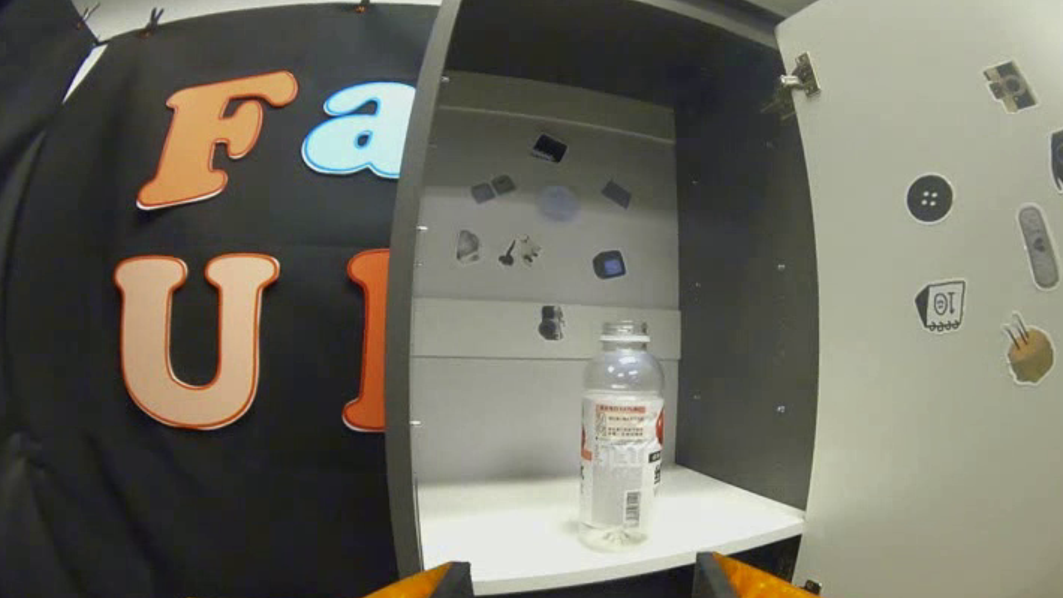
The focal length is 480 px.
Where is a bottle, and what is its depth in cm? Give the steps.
Position in the image: (623, 429)
Endpoints: (583, 434), (662, 436)
Apparent size = sqrt((662 - 583)^2 + (436 - 434)^2) = 79 px
Physical size ≈ 5.9 cm
Depth = focal length * physical size / apparent size = 480 * 5.9 / 79 = 35.8 cm
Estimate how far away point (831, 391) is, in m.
0.383
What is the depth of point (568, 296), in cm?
60.8
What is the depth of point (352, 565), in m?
0.653
